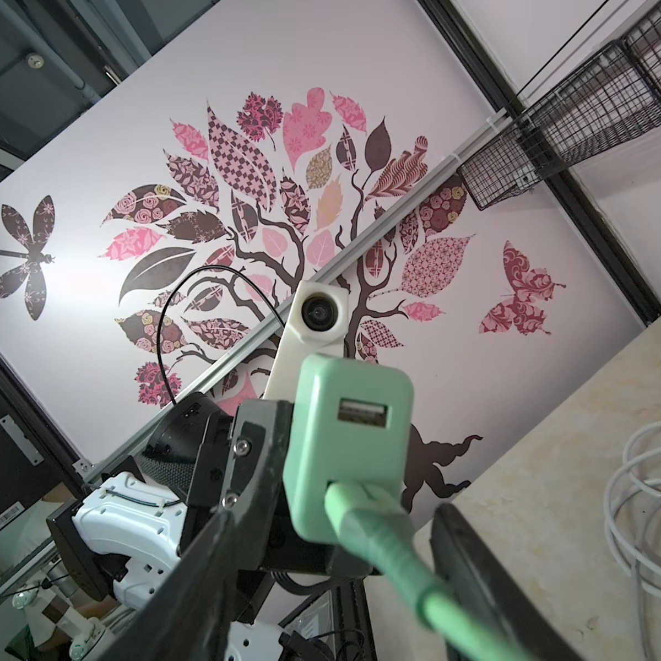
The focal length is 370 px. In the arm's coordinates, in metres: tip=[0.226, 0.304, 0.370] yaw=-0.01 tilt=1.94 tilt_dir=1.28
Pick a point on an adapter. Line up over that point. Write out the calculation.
Adapter: pixel (349, 435)
Where the gripper would land: (329, 525)
Error right in the picture ≈ 0.018 m
Error up in the picture ≈ -0.009 m (as if seen from straight overhead; perspective puts the point's pixel above the landing spot)
Picture right, in the arm's axes = (cos(yaw), sin(yaw)) = (cos(-0.01), sin(-0.01)) = (1.000, -0.010)
Picture up, in the arm's axes = (-sin(yaw), cos(yaw)) = (0.010, 1.000)
Move = error right × picture right + error up × picture up = 0.018 × (1.000, -0.010) + (-0.009) × (0.010, 1.000) = (0.018, -0.009) m
Target = tip + move = (0.226, 0.304) + (0.018, -0.009) = (0.244, 0.295) m
Length of the move = √(0.018² + (-0.009)²) = 0.02012 m
Lined up before the move (within 0.02 m)? 0.02012 ≥ 0.02, so no
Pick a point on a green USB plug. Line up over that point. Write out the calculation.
Green USB plug: pixel (364, 515)
Where the gripper would land: (329, 525)
Error right in the picture ≈ 0.015 m
Error up in the picture ≈ -0.027 m (as if seen from straight overhead; perspective puts the point's pixel above the landing spot)
Picture right, in the arm's axes = (cos(yaw), sin(yaw)) = (cos(-0.01), sin(-0.01)) = (1.000, -0.010)
Picture up, in the arm's axes = (-sin(yaw), cos(yaw)) = (0.010, 1.000)
Move = error right × picture right + error up × picture up = 0.015 × (1.000, -0.010) + (-0.027) × (0.010, 1.000) = (0.015, -0.027) m
Target = tip + move = (0.226, 0.304) + (0.015, -0.027) = (0.241, 0.277) m
Length of the move = √(0.015² + (-0.027)²) = 0.031 m
Lined up before the move (within 0.02 m)? 0.031 ≥ 0.02, so no
